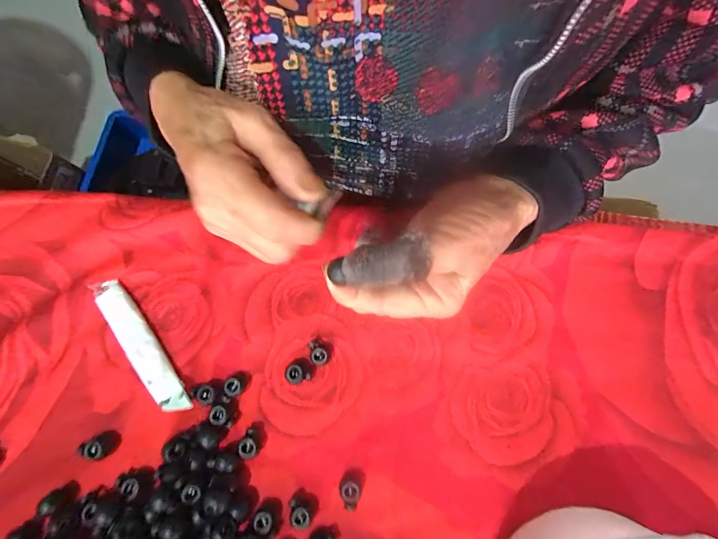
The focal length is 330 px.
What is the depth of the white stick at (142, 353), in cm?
23.3
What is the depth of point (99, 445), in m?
0.213
